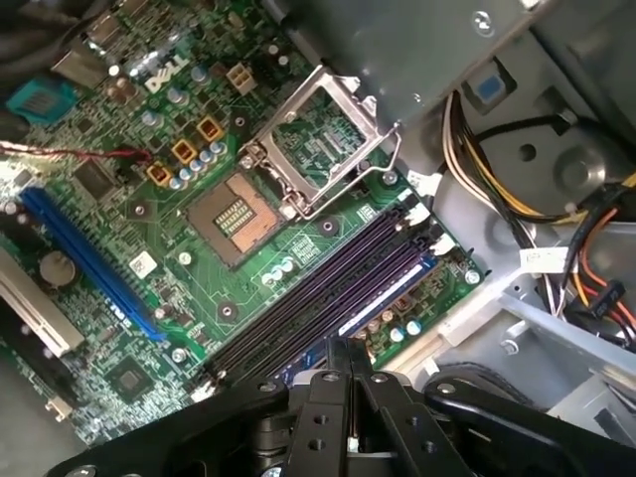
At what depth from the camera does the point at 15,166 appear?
0.217 metres

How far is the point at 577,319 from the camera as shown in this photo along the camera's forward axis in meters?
0.202

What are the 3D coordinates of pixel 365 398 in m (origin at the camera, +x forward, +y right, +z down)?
(0.111, 0.013, 0.044)

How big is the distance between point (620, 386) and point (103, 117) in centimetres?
28.0

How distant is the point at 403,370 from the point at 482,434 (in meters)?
0.141

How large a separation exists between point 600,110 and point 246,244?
209 mm

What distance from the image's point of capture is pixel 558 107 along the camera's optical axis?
0.718 feet

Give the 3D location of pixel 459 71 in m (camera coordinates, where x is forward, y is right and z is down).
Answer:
(0.108, 0.039, -0.048)

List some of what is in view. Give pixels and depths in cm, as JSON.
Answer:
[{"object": "small white sticker", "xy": [141, 263], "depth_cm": 22.1}, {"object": "socket", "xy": [231, 215], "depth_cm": 21.7}]

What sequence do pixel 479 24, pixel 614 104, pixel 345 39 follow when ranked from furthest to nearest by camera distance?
pixel 614 104 > pixel 345 39 > pixel 479 24

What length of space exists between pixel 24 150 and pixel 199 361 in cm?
15.3

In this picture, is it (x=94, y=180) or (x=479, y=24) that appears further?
(x=94, y=180)

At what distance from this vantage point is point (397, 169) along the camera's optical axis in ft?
0.702

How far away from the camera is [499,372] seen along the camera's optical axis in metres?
0.236

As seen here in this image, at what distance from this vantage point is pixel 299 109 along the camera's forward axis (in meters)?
0.212

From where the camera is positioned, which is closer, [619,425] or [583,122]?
[619,425]

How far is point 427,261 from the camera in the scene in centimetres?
19.5

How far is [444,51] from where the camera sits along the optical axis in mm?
107
